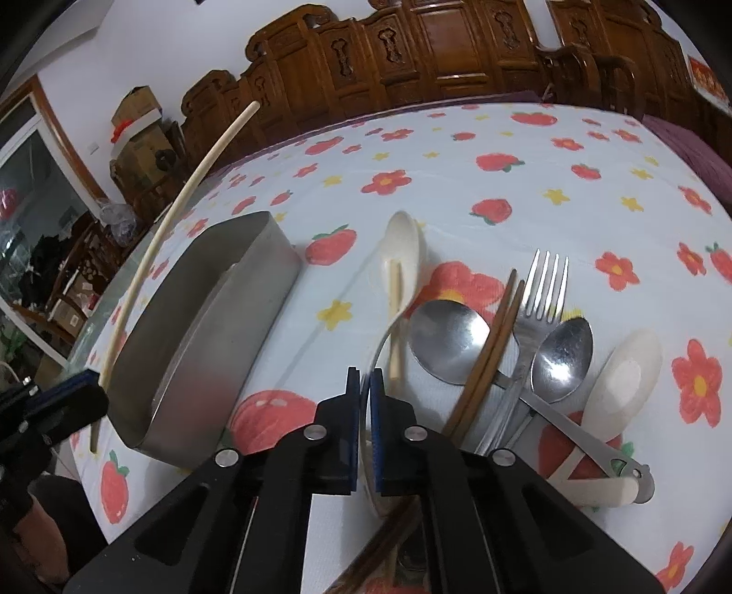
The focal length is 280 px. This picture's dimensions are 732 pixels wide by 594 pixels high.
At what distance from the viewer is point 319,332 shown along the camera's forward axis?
0.188 m

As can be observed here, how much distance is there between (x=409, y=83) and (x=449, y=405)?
1.208 metres

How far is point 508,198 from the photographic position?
206 millimetres

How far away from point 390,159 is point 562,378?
12.73 inches

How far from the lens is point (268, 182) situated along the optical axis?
0.445m

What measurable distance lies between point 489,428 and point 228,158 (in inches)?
73.93

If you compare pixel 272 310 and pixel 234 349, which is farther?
pixel 272 310

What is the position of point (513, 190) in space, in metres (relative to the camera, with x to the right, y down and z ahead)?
(0.133, -0.106, 0.211)

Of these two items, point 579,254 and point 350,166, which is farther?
point 350,166

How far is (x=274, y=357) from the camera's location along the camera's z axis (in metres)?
0.187

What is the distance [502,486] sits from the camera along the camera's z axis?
0.053m

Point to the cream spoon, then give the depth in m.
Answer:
[403,247], 0.175 m

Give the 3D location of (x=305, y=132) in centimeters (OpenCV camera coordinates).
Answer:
(-28.5, -85.5, 116.0)

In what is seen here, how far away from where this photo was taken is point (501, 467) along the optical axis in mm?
61

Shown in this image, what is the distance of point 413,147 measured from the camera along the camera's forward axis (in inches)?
12.99

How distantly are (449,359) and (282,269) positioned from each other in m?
0.145

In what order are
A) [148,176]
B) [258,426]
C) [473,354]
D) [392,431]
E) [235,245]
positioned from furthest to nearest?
[148,176] > [235,245] > [258,426] > [473,354] > [392,431]

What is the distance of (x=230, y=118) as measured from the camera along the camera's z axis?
122.9cm
